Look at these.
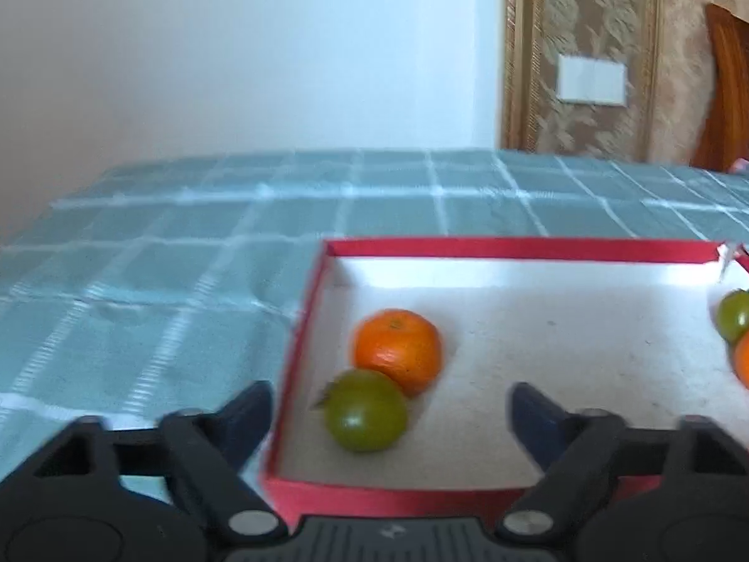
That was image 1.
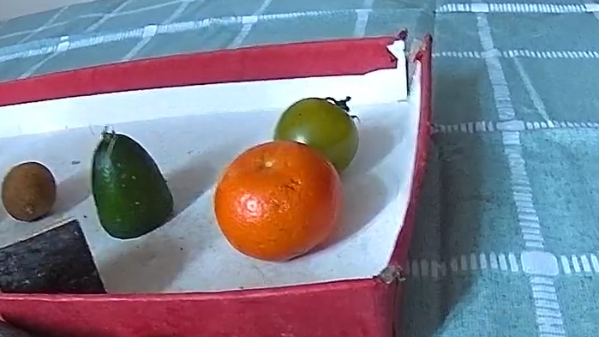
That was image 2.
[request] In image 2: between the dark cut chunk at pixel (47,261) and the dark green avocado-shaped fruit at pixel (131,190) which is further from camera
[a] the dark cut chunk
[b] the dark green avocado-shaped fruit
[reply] [b]
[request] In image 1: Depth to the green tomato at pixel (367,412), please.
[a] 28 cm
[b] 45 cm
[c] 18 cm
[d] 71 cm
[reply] [c]
